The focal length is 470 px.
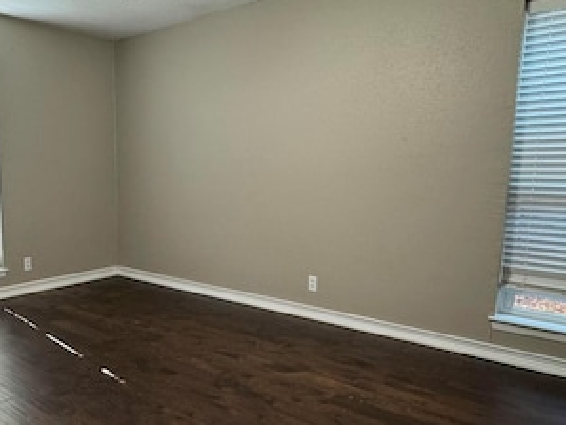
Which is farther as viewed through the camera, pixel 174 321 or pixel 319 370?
pixel 174 321

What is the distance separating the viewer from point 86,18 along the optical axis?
399cm

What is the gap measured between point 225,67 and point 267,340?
236cm

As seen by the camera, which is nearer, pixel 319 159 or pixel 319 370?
pixel 319 370

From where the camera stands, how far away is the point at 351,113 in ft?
12.1

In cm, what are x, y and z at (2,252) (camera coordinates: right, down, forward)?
(-260, 37, 385)

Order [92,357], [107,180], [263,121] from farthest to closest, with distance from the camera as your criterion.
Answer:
[107,180] → [263,121] → [92,357]

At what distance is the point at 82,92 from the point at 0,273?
2001 mm

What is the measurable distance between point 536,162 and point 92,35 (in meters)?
3.92

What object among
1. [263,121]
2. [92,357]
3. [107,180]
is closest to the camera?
[92,357]

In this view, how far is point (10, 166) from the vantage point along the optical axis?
388cm

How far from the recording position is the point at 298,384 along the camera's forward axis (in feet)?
8.89

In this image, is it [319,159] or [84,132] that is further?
[84,132]

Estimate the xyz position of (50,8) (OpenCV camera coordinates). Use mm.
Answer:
(-1955, -1711, 3646)

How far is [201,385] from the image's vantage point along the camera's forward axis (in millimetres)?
2545

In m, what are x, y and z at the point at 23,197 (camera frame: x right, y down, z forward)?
(-2.46, -0.15, 4.01)

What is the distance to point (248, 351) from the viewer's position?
311 cm

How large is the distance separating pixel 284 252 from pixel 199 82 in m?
1.75

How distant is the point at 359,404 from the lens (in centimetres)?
255

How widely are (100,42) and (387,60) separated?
9.54 feet

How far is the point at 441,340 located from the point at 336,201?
1.18 m

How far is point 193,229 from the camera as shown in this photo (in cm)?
448

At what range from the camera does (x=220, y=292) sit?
14.3 feet
